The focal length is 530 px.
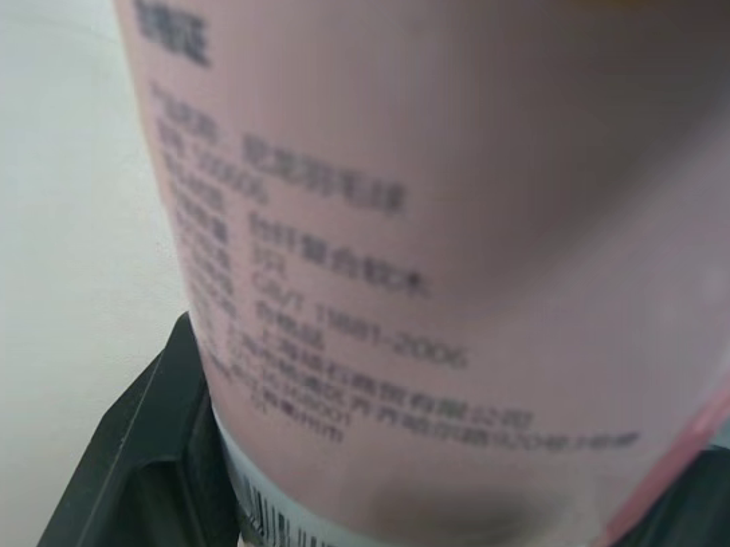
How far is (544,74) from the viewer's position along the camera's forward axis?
4.0 centimetres

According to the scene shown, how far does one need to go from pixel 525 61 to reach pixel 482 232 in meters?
0.01

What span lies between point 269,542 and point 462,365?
3.5cm

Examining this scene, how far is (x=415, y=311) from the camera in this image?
0.05 metres

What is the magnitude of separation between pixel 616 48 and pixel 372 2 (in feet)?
0.06

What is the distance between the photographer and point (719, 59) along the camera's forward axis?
0.130 feet

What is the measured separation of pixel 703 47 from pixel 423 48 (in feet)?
0.07

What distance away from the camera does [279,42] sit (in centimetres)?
4.2

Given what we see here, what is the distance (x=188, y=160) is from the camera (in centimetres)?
5.2

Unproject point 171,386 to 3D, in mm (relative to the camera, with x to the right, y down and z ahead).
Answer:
(-23, 14, 62)

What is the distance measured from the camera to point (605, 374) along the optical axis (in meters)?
0.05

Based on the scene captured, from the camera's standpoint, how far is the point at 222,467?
2.48 inches

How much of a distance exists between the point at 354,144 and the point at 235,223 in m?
0.02

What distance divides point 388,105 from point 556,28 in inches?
0.52

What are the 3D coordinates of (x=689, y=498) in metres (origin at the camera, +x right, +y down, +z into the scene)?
(0.039, 0.027, 0.064)

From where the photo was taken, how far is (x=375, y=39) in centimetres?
4.0

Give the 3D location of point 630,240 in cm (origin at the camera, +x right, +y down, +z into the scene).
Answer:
(2.3, -0.3, 4.6)

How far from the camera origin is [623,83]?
0.132 ft
